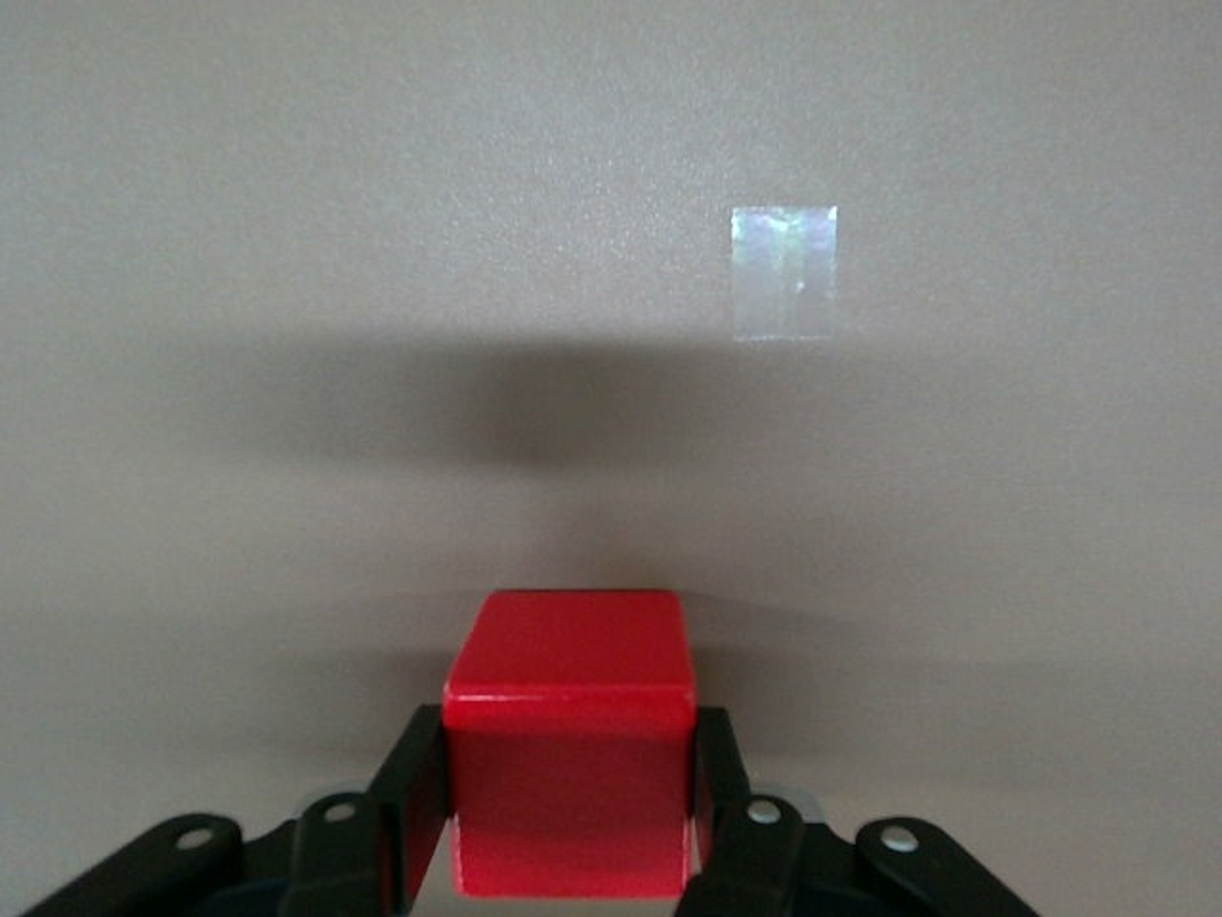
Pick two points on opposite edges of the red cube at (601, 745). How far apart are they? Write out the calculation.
Real size ≈ 4.8 cm
Edges: (447, 745), (694, 745)
Size in the image = 694 - 447 = 247 px
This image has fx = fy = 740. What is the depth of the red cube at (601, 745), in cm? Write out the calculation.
Depth = focal length * real size / size in the image = 740 * 4.8 / 247 = 14.4 cm
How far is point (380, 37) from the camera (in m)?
0.151
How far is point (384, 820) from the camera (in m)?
0.117
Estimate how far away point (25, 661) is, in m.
0.183
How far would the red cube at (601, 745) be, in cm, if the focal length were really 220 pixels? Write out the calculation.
Depth = focal length * real size / size in the image = 220 * 4.8 / 247 = 4.3 cm
